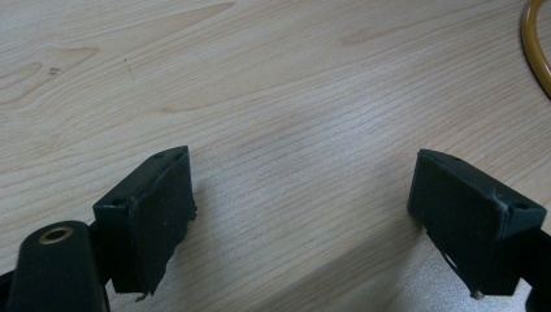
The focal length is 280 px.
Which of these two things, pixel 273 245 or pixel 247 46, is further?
pixel 247 46

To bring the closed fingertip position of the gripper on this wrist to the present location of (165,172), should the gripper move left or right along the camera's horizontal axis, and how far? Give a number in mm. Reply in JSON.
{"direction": "left", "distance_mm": 42}

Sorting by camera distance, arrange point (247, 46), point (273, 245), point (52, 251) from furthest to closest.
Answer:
1. point (247, 46)
2. point (273, 245)
3. point (52, 251)

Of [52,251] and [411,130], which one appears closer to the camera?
[52,251]

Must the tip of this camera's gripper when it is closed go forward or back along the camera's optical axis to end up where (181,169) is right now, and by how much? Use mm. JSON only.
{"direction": "back", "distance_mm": 22}

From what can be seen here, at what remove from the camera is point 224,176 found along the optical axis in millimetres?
136

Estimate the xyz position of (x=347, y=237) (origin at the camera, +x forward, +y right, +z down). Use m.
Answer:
(0.127, 0.032, 0.037)

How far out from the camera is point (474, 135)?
0.491 feet

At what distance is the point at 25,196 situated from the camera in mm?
129

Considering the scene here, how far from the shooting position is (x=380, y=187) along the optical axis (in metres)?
0.137

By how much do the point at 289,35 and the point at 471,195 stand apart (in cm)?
13.6

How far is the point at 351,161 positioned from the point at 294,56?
71mm

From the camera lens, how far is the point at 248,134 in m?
0.145

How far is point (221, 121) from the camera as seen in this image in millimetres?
148

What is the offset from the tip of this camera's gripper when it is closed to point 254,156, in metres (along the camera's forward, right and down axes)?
(0.027, -0.020, -0.007)

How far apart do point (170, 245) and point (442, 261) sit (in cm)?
11.5

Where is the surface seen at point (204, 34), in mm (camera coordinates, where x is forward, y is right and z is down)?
(170, -43, -74)

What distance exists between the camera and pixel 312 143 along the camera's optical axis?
144 mm

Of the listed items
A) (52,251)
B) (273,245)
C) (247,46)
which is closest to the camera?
(52,251)

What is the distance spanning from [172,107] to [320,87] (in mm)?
81

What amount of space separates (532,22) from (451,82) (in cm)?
7.1

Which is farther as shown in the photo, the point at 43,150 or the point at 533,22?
the point at 533,22

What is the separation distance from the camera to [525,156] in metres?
0.146

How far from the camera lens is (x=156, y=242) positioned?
0.077m

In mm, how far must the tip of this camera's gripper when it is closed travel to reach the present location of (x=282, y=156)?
29

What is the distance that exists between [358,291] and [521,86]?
0.154m

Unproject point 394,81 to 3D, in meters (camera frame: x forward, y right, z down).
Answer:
(0.162, 0.068, -0.043)
